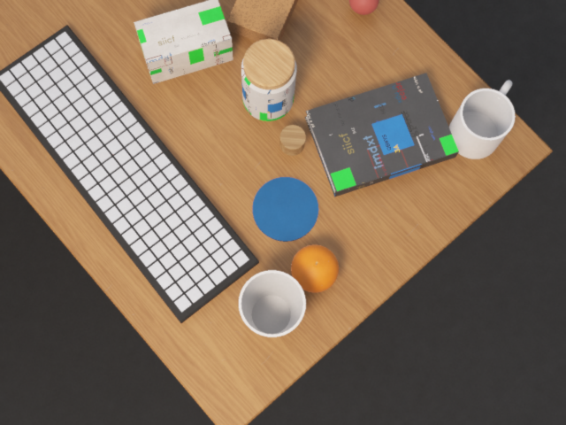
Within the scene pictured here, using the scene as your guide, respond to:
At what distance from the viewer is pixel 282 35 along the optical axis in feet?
4.264

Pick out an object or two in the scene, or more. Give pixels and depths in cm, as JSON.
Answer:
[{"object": "cylinder", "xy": [292, 140], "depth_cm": 123.3}, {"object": "book", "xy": [380, 134], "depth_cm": 124.2}]

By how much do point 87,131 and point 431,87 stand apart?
47.5cm

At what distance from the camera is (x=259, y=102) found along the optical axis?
1.200m

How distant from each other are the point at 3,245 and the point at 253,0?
835mm

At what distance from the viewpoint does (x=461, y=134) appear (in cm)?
121.4

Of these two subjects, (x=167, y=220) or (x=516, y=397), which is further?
(x=516, y=397)

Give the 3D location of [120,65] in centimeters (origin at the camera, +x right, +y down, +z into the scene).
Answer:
(-22.8, -20.6, 128.4)

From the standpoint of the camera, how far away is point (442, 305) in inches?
71.61

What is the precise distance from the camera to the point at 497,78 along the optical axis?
1.948 meters

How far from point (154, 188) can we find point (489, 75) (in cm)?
98.5

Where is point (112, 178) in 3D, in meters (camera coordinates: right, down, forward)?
(-0.229, -0.046, 1.227)

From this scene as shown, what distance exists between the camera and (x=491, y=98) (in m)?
1.225

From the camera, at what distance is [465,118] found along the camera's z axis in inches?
50.12

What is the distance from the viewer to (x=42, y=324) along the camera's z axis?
70.43 inches

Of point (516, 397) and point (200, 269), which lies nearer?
point (200, 269)

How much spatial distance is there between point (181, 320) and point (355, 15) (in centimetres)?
50.1

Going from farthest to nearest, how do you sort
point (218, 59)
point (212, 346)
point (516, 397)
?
point (516, 397) → point (218, 59) → point (212, 346)
